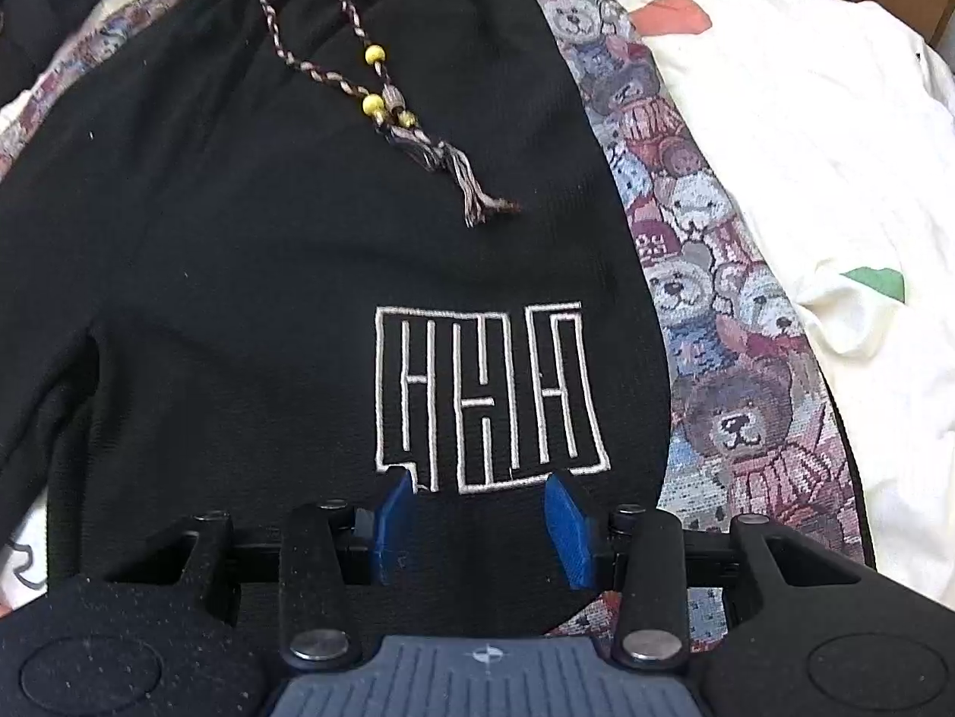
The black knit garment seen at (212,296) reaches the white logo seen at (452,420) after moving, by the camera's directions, 11.6 centimeters right, 5.0 centimeters down and 3.2 centimeters back.
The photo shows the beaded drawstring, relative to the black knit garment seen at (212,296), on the right.
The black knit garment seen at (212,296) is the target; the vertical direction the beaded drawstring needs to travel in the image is down.
